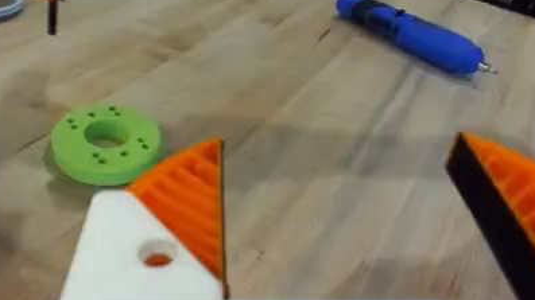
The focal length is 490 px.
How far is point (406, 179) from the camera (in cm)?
43.9
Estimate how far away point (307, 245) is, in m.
0.365
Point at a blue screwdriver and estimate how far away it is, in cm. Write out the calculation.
Location: (411, 30)
Endpoints: (406, 51), (422, 19)
Size in the image = √((422 - 406)² + (51 - 19)²) = 36 px
True size ≈ 4.4 cm
Distance = focal length × true size / size in the image = 490 × 4.4 / 36 = 59.9 cm
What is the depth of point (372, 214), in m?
0.400
